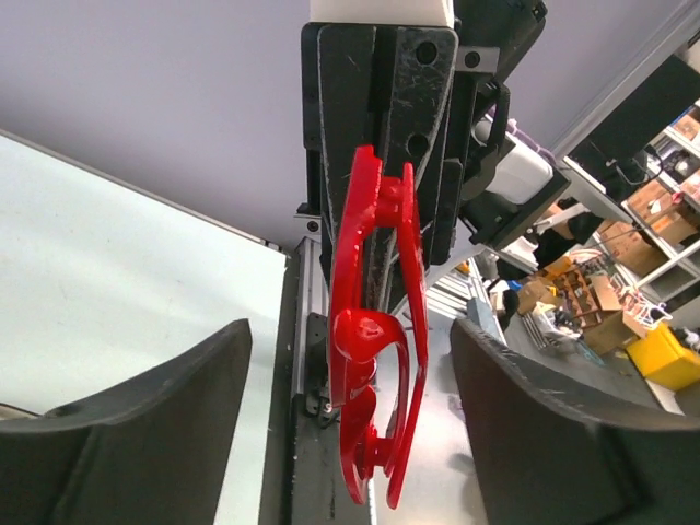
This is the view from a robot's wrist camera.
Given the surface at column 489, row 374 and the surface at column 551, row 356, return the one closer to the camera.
surface at column 489, row 374
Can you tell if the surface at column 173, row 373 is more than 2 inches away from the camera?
Yep.
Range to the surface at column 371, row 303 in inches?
5.8
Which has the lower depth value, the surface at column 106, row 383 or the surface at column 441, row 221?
surface at column 441, row 221
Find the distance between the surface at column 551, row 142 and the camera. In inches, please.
31.4
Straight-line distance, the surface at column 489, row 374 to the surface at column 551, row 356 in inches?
133.6
